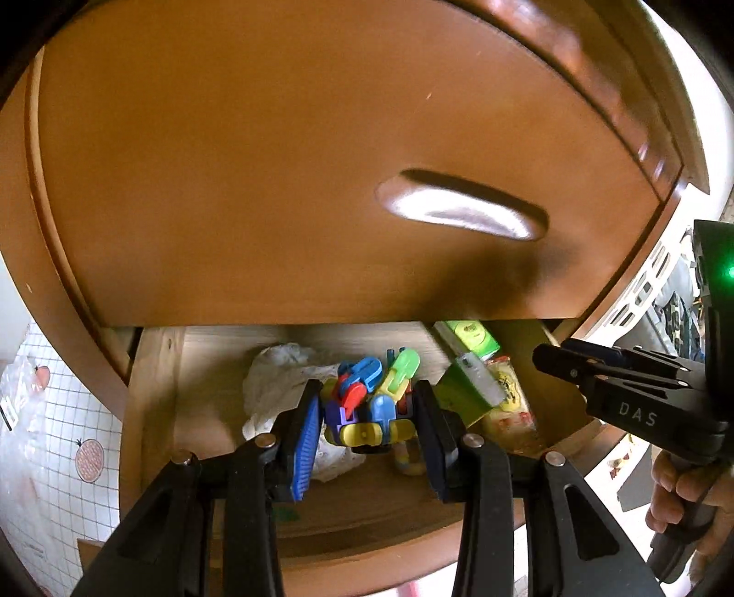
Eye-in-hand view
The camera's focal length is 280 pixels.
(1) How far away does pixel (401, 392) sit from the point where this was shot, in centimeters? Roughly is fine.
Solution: About 11 cm from the camera.
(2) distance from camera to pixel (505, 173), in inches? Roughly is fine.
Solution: Close to 4 in.
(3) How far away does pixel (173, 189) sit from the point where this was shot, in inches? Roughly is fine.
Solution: Depth: 3 in.
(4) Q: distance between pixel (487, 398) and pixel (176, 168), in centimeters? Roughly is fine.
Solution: 22 cm
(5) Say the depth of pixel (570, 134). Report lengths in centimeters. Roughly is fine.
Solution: The camera is 8 cm from pixel (570, 134).
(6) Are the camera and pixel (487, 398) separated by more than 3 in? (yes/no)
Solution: Yes.
